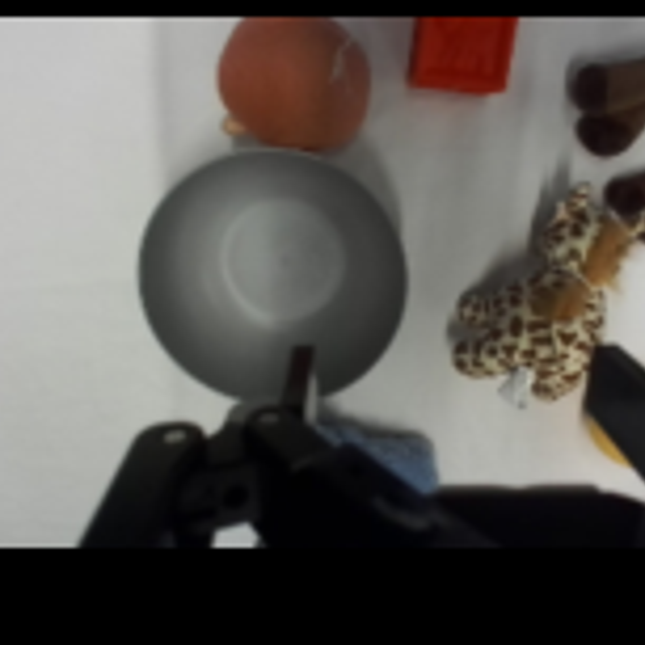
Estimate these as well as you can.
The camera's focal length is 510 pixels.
Input: I'd like the distance from the camera to the grey bowl at x=271, y=263. Use cm. A rough figure will do.
Output: approximately 38 cm
Input: Which one is more distant from the lens: the spot at pixel x=56, y=309 or the tan spotted plush?
Output: the spot at pixel x=56, y=309
Input: The spot at pixel x=221, y=309: less than 17 cm from camera?
Output: no
Input: please estimate depth for the orange-red ball
Use cm. A rough figure will do.
Output: approximately 27 cm
Input: Depth reading at the spot at pixel x=583, y=343? Use cm. A rough figure will do.
Output: approximately 30 cm
